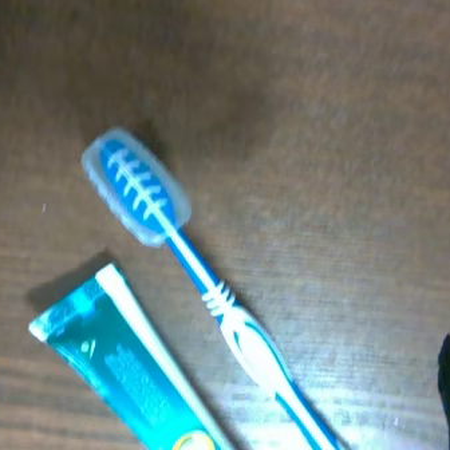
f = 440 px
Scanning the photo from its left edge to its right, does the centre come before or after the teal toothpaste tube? after
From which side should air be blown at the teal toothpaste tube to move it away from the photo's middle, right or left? right
